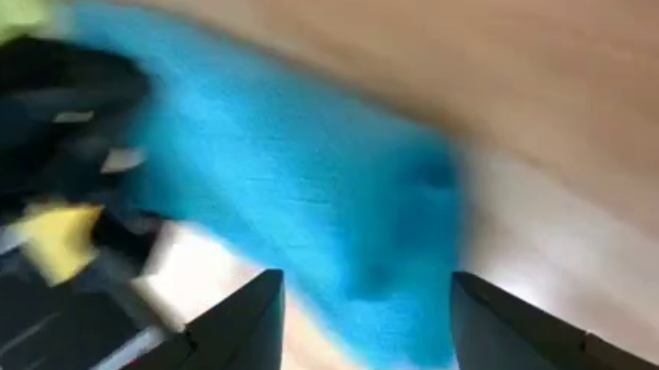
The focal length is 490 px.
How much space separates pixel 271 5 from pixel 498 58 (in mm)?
74

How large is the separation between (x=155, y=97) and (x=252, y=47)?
0.245ft

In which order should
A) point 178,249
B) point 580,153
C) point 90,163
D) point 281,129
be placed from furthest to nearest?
point 178,249 → point 90,163 → point 281,129 → point 580,153

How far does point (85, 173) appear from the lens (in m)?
0.240

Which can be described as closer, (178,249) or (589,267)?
(589,267)

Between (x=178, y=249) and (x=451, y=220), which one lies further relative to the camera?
(x=178, y=249)

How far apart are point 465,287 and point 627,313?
1.83 inches

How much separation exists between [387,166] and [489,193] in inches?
1.05

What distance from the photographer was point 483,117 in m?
0.115

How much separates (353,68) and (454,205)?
4.7 cm

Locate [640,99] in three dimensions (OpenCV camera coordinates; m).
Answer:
(0.055, -0.015, 0.089)

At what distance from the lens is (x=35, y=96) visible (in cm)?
21.2

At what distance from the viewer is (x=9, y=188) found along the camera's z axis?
219mm

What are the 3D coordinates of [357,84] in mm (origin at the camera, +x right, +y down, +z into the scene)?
(8, -28, 139)

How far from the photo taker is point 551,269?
0.123 m

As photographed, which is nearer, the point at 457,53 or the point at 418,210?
the point at 457,53

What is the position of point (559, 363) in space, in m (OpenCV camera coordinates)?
(0.031, 0.024, 0.065)

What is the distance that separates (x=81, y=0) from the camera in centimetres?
24.2

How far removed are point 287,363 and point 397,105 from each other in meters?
0.251

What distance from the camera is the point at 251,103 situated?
0.539 ft

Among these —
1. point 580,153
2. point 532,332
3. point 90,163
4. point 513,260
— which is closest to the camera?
point 532,332

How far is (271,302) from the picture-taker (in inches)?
3.44

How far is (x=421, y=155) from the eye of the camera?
0.127 m
